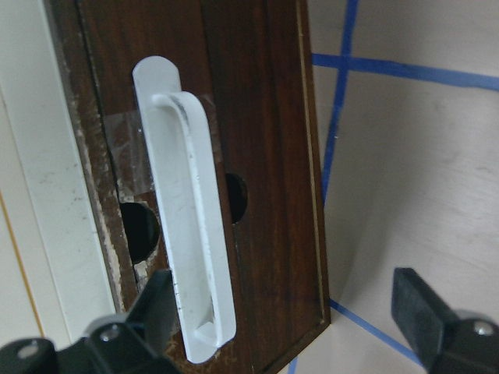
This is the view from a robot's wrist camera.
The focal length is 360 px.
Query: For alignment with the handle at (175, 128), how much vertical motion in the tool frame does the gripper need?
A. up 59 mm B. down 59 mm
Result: A
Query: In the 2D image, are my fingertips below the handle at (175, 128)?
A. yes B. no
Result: A
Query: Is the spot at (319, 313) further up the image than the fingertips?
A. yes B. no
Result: B
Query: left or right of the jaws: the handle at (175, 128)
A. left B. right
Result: A
